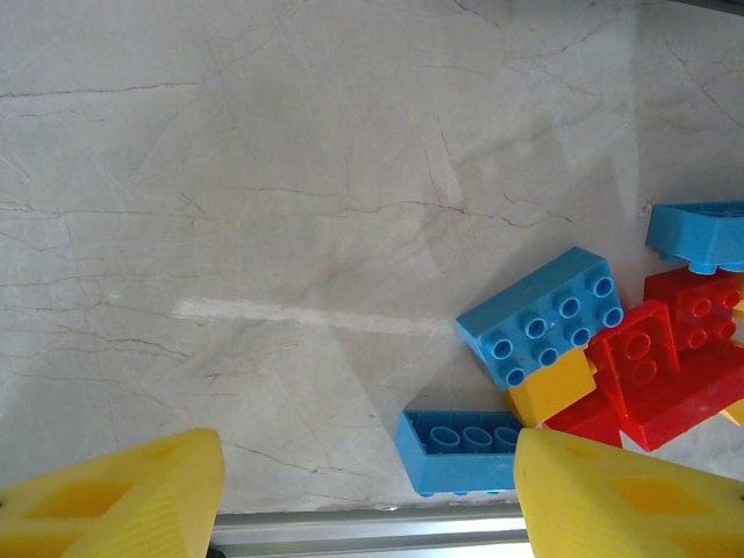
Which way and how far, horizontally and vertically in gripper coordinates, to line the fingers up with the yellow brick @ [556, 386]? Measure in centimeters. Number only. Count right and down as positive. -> (8.5, 6.0)
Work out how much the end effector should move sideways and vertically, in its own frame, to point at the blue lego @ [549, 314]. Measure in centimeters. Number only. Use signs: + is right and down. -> (7.4, 2.1)
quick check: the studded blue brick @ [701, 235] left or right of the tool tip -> right
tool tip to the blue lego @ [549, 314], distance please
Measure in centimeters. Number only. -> 12.0
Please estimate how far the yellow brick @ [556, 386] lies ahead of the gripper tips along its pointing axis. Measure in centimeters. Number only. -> 9.4
